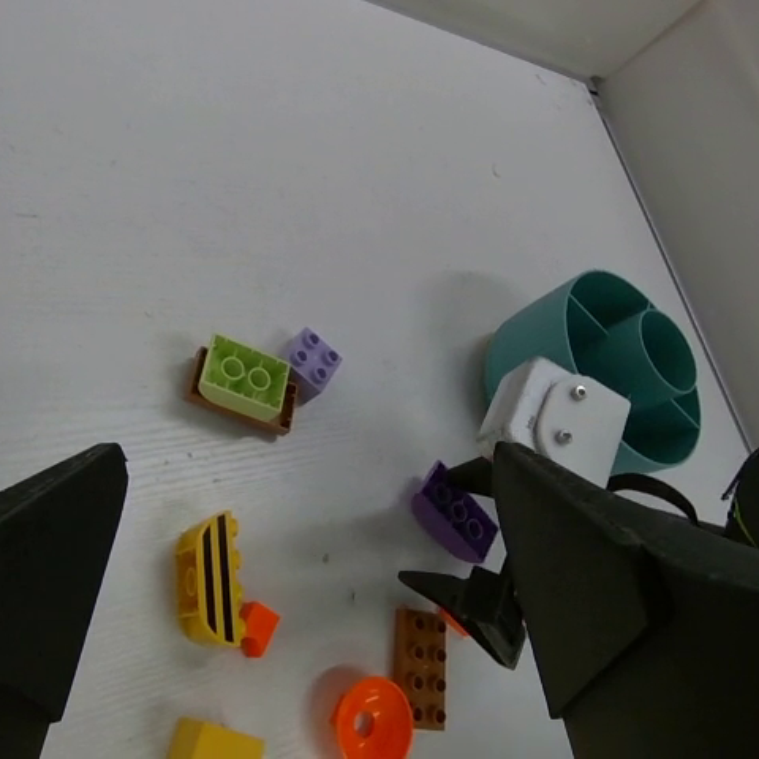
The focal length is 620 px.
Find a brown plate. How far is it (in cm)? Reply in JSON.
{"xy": [419, 666], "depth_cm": 35.5}
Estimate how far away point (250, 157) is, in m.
0.44
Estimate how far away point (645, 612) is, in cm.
7.8
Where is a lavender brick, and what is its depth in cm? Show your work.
Pixel: (312, 359)
Edge pixels: (286, 348), (326, 384)
Size in pixels = √((326 − 286)² + (384 − 348)²) = 54 px
Real size ≈ 3.2 cm
Depth = focal length × real size / size in pixels = 620 × 3.2 / 54 = 36.7 cm
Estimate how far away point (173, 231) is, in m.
0.38
